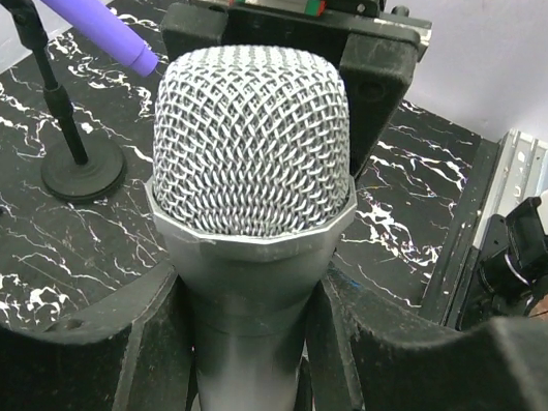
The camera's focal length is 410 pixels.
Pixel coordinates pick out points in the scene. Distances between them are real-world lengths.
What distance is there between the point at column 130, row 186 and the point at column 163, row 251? 10.7 cm
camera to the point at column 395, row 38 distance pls 11.9 cm
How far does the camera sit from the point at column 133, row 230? 50.4 cm
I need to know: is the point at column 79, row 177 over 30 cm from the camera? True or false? True
